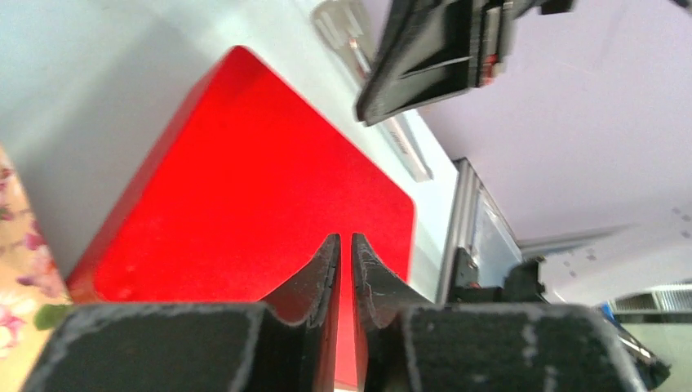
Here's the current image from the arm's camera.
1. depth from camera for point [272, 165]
Roughly 25.3 centimeters.
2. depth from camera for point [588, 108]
Roughly 57.3 centimeters.
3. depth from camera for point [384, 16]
Roughly 55.6 centimeters.
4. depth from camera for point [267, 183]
Roughly 24.5 centimeters.
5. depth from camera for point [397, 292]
Roughly 8.3 centimeters.
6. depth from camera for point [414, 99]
Roughly 23.5 centimeters.
